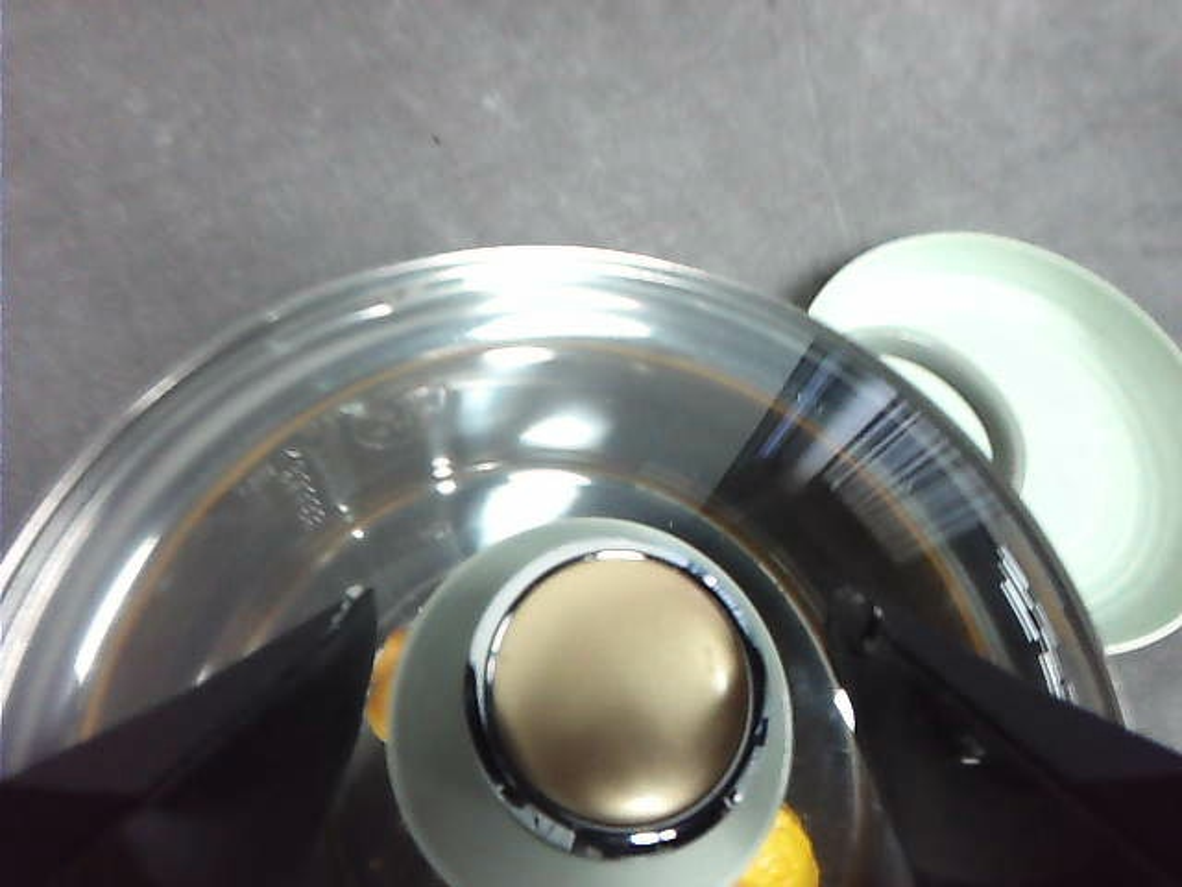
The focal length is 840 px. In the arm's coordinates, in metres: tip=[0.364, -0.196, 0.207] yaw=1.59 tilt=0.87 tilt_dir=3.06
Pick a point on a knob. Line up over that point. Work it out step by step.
Knob: pixel (625, 692)
Where the gripper would land: (604, 614)
Offset right in the picture ≈ 0.003 m
Offset up in the picture ≈ -0.012 m
Picture right, in the arm's axes = (cos(yaw), sin(yaw)) = (cos(1.59), sin(1.59)) = (-0.019, 1.000)
Picture up, in the arm's axes = (-sin(yaw), cos(yaw)) = (-1.000, -0.019)
Move = offset right × picture right + offset up × picture up = 0.003 × (-0.019, 1.000) + (-0.012) × (-1.000, -0.019) = (0.012, 0.003) m
Target = tip + move = (0.364, -0.196) + (0.012, 0.003) = (0.376, -0.193) m
Distance to move = √(0.012² + 0.003²) = 0.012 m
Lined up already (within 0.02 m)? 0.012 < 0.02, so yes
